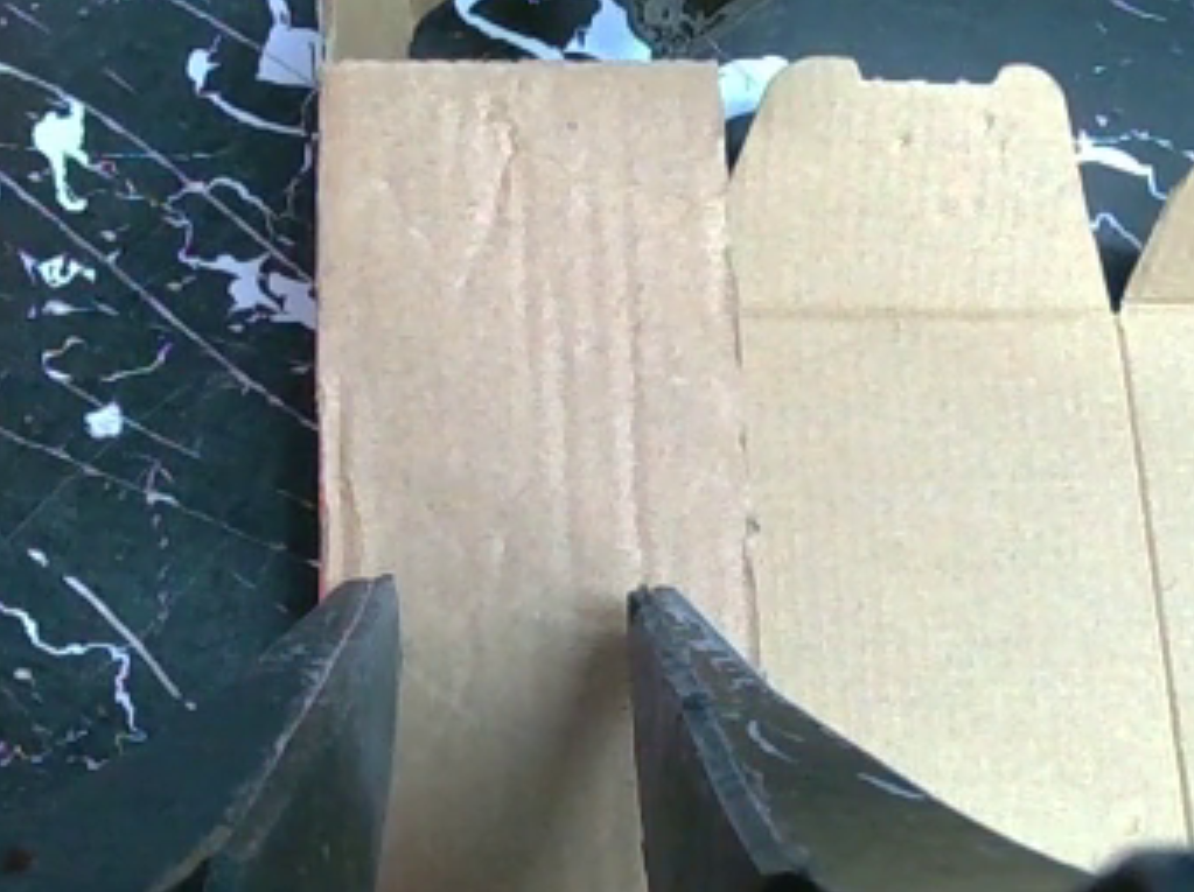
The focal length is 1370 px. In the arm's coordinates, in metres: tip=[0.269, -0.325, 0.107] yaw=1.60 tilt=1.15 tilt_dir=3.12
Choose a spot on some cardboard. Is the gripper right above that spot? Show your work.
Cardboard: pixel (533, 456)
Where the gripper would land: (506, 623)
Error right in the picture ≈ 0.003 m
Error up in the picture ≈ 0.019 m
Picture right, in the arm's axes = (cos(yaw), sin(yaw)) = (cos(1.60), sin(1.60)) = (-0.029, 1.000)
Picture up, in the arm's axes = (-sin(yaw), cos(yaw)) = (-1.000, -0.029)
Move = error right · picture right + error up · picture up = 0.003 · (-0.029, 1.000) + 0.019 · (-1.000, -0.029) = (-0.019, 0.002) m
Target = tip + move = (0.269, -0.325) + (-0.019, 0.002) = (0.250, -0.323) m
Length of the move = √((-0.019)² + 0.002²) = 0.019 m
Lined up (within 0.02 m)? 0.019 < 0.02, so yes
